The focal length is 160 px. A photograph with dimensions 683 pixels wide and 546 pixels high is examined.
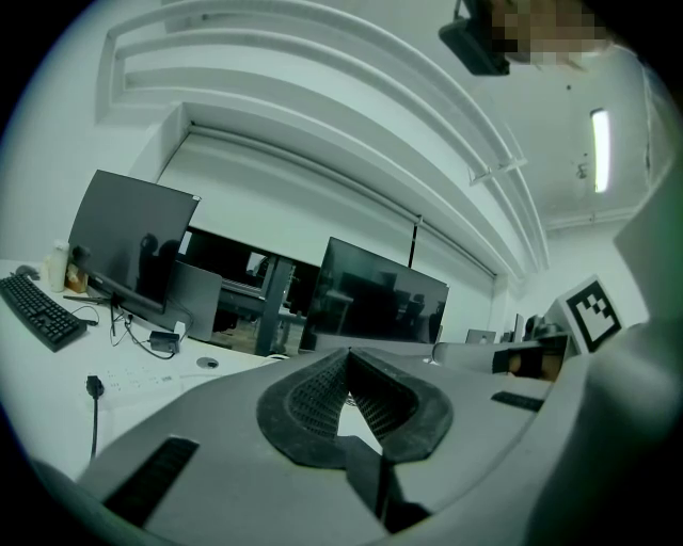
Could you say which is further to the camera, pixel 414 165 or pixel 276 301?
pixel 414 165

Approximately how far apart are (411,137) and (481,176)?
53.4cm

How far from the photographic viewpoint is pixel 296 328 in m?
0.863

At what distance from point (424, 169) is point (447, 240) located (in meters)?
0.698

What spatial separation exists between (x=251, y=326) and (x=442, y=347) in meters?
0.922

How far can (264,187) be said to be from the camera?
76.3cm

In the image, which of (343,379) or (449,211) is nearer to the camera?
(343,379)

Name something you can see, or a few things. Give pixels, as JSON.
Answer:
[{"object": "black keyboard", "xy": [42, 308]}, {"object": "white desk", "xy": [107, 353]}]

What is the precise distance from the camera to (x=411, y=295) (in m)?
0.584

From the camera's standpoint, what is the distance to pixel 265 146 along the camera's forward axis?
2.377ft

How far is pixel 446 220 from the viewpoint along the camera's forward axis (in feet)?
3.612

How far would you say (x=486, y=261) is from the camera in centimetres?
154.1

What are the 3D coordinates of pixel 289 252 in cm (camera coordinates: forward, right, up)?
(81.7, -28.4, 9.9)

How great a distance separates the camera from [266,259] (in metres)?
0.829

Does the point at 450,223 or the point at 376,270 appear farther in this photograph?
the point at 450,223

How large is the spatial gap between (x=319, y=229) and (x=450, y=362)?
854 millimetres

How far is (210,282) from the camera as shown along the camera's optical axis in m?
0.432

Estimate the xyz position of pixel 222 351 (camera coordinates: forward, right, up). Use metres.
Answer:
(0.436, -0.411, -0.274)
